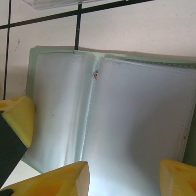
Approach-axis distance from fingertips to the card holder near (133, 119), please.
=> About 1.0 in along the axis.
